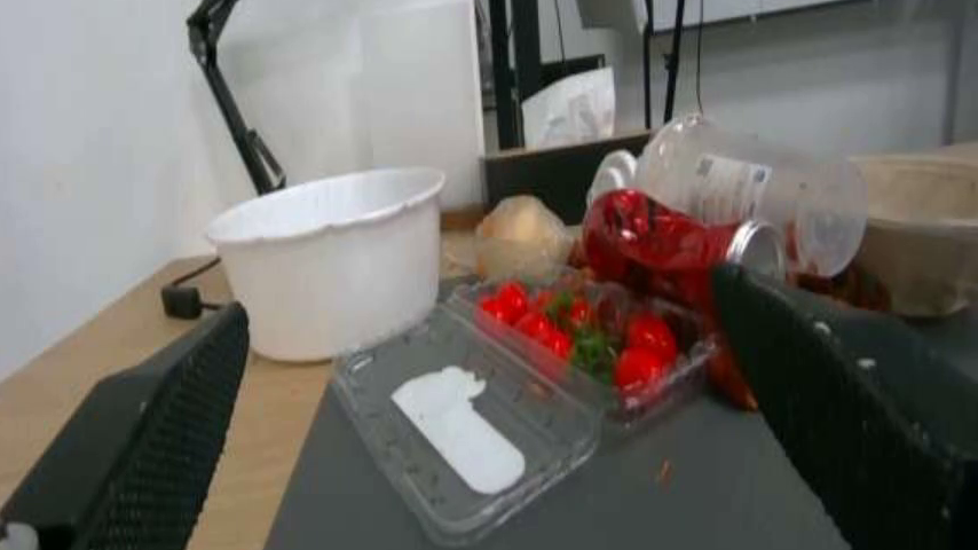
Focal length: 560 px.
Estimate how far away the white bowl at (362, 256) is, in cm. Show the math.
Real size ≈ 18.4 cm
Edges: (235, 295), (439, 233)
Apparent size = √((439 − 235)² + (295 − 233)²) = 213 px
Distance from the camera = focal length × real size / apparent size = 560 × 18.4 / 213 = 48.4 cm
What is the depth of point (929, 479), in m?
0.067
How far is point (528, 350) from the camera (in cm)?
37.5
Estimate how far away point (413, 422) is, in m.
0.372
